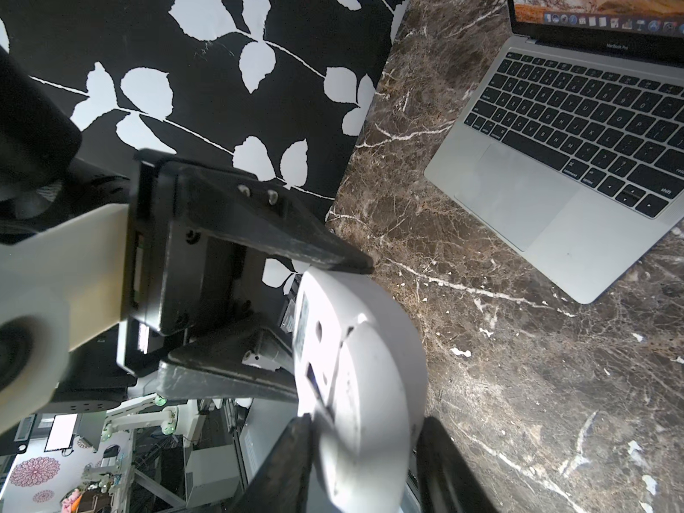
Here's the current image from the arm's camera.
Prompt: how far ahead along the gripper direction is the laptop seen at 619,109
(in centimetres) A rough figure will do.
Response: 27 centimetres.

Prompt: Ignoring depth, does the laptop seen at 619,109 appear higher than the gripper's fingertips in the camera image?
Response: Yes.

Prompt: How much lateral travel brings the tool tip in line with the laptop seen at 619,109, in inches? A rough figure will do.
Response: Right: 11 inches.

